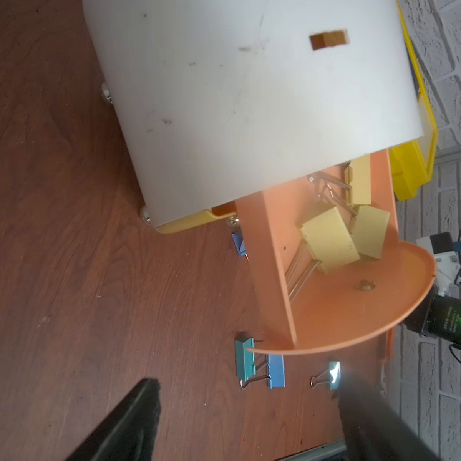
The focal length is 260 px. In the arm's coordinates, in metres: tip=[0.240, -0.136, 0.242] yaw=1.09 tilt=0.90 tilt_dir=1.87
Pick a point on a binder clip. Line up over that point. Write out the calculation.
Binder clip: pixel (274, 365)
Where the gripper would land: (102, 307)
Error right in the image ~ 0.244 m
Error up in the image ~ -0.107 m
Image right, in the arm's axes = (cos(yaw), sin(yaw)) = (cos(1.09), sin(1.09)) = (0.462, 0.887)
Image up, in the arm's axes = (-sin(yaw), cos(yaw)) = (-0.887, 0.462)
Move = error right * image right + error up * image up = 0.244 * (0.462, 0.887) + (-0.107) * (-0.887, 0.462) = (0.208, 0.167) m
Goal = tip + move = (0.240, -0.136) + (0.208, 0.167) = (0.448, 0.031) m
Distance to move = sqrt(0.208**2 + 0.167**2) = 0.267 m
Lined up to begin with (within 0.02 m)? 0.267 >= 0.02, so no
